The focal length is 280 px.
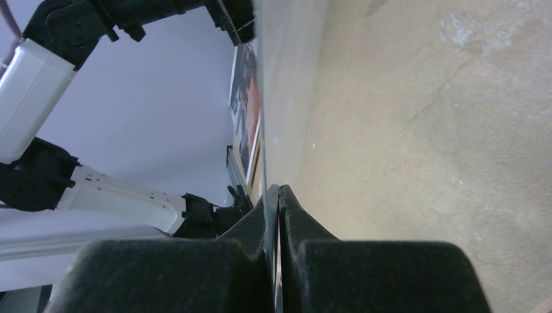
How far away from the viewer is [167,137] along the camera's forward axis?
2.559 ft

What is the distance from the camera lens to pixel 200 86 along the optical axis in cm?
74.6

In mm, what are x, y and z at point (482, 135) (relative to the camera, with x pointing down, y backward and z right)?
(-13, -136, 98)

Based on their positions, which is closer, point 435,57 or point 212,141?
point 435,57

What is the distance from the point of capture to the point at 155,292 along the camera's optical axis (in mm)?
31

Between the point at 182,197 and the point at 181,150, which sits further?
the point at 181,150

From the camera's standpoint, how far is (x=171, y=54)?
69.0 cm

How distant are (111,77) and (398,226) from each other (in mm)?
724

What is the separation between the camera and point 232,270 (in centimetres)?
3.3

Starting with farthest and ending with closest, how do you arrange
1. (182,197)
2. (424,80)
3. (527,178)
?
(182,197) → (424,80) → (527,178)

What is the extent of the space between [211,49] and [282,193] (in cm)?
68.0

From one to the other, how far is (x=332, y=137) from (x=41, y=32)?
0.326 metres

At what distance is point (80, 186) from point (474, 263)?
50.5 cm

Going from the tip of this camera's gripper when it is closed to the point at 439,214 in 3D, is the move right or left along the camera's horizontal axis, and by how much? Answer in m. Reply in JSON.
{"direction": "right", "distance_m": 0.092}

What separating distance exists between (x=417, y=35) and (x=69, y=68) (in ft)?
1.196

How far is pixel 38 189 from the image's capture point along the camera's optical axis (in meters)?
0.398

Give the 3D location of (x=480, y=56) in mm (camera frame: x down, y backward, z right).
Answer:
(-51, -136, 97)

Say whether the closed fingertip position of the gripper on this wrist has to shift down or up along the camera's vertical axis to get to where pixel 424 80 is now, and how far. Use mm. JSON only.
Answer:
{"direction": "up", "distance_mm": 63}

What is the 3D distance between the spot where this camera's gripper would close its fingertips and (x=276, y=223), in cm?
5.5

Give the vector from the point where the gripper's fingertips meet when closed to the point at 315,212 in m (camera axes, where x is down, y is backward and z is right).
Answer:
(0.042, -0.164, 0.039)

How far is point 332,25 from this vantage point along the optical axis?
26.5cm

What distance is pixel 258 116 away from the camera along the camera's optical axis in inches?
20.41

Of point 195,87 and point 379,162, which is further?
point 195,87

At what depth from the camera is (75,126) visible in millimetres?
693

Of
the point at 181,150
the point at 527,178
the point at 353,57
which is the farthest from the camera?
the point at 181,150

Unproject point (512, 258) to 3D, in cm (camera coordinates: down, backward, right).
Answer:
(4.4, -12.5, 10.4)

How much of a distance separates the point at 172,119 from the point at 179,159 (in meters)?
0.123
